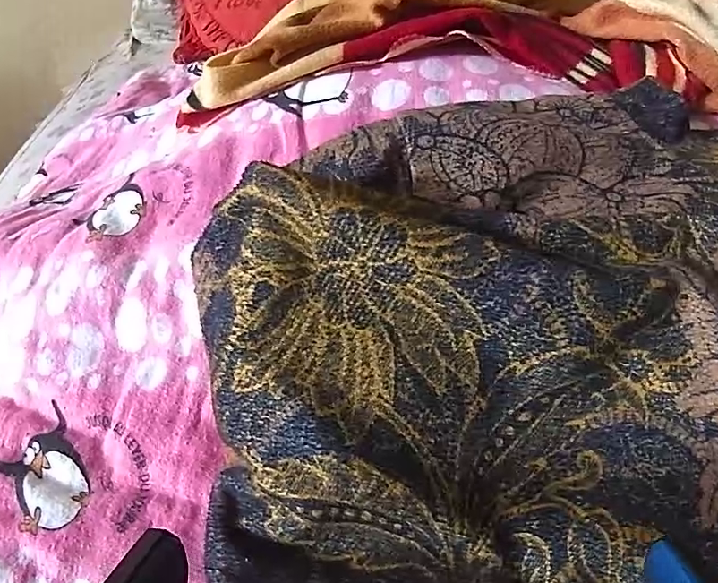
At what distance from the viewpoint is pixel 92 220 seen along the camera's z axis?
25.1 centimetres

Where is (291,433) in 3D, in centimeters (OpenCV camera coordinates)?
(-2.0, 4.0, 15.2)

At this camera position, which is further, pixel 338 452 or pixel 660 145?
pixel 660 145

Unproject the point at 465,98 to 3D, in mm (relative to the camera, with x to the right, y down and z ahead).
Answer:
(49, -95, 253)

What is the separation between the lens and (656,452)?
0.138 m

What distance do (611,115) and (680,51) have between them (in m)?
0.093

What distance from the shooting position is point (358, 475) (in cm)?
14.7

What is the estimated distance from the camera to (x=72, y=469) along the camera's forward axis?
0.601 ft

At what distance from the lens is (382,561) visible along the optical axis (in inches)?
5.49

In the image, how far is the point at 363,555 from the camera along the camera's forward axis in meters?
0.141

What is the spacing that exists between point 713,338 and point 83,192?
1.141ft

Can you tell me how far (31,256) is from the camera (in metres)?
0.248

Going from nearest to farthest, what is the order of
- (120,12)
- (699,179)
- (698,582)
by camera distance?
(698,582)
(699,179)
(120,12)

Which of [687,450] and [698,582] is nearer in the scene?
[698,582]

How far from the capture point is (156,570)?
9.0cm

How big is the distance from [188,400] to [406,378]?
88mm

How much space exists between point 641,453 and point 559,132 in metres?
0.121

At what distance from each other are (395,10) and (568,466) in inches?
9.49

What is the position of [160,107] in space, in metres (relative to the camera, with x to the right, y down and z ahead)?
(-0.167, -0.159, 0.427)

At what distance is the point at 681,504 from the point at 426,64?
236 mm

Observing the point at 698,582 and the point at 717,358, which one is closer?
the point at 698,582

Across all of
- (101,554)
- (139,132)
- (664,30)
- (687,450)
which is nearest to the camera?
(687,450)

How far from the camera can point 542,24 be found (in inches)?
10.68
